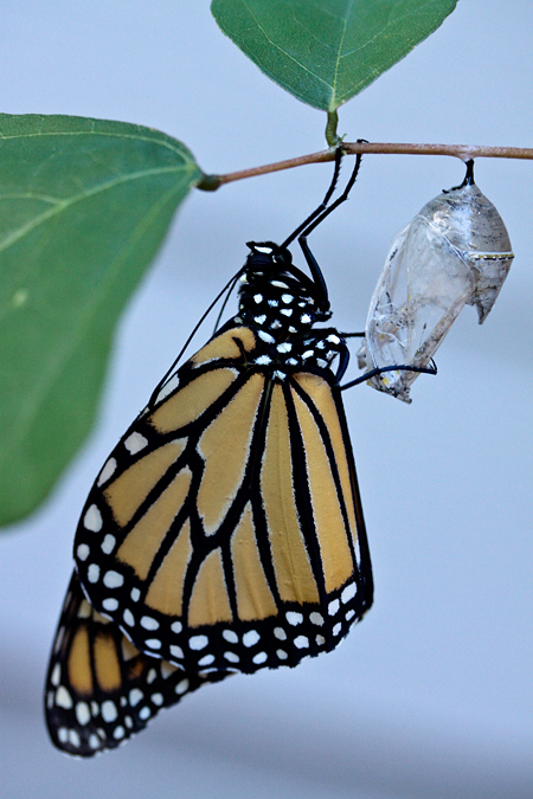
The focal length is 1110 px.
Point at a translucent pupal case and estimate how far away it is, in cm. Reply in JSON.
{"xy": [434, 282], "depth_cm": 12.1}
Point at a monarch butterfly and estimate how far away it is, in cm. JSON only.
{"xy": [222, 510], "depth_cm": 13.2}
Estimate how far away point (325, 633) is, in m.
0.132
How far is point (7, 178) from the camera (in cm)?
9.9
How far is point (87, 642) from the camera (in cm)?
14.0
